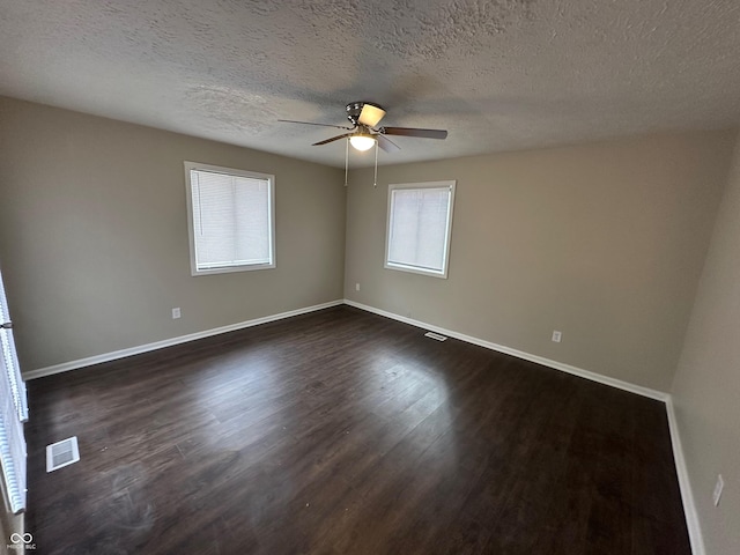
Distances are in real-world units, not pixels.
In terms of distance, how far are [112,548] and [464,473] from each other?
1866mm

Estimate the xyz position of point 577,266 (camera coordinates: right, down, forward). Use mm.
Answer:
(2179, -115, 3080)

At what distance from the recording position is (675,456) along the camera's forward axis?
6.82ft

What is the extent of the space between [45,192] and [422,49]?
10.8 ft

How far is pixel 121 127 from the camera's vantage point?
2859 mm

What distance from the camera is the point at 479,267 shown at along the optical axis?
3.79m

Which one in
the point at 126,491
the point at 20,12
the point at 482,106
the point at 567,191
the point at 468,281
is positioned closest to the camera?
the point at 20,12

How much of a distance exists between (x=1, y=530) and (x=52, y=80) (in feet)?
8.46

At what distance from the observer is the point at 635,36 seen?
1.29 metres

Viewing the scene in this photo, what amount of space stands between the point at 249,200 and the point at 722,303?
4617 millimetres

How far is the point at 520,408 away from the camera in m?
2.56

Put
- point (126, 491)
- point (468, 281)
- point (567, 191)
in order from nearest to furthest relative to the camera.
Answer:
point (126, 491), point (567, 191), point (468, 281)

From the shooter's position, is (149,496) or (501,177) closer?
(149,496)

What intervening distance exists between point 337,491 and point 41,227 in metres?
3.29

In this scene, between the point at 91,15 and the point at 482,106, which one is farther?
the point at 482,106

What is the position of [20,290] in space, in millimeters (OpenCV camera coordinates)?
(-3036, 115, 2547)

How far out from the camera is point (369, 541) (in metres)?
1.45

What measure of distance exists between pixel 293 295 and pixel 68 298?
2.54 meters

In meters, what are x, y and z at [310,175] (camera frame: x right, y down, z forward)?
(-0.93, -1.60, 4.58)

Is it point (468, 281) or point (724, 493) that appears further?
point (468, 281)

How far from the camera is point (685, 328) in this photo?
2.60 metres

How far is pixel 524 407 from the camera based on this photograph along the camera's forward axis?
2.58m

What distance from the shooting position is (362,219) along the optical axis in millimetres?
5039
